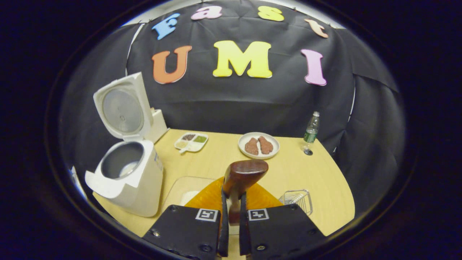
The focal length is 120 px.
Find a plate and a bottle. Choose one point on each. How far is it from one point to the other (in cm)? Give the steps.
Plate: at (255, 134), depth: about 64.1 cm
Bottle: at (313, 125), depth: about 45.6 cm
Offset in the image plane: about 26.2 cm
Depth offset = 64.1 - 45.6 = 18.5 cm
Straight-line distance = sqrt(offset in the image plane^2 + depth offset^2) = sqrt(26.2^2 + 18.5^2) = 32.1 cm
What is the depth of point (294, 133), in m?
0.757
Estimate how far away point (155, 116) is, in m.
0.563
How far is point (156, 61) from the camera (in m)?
0.548
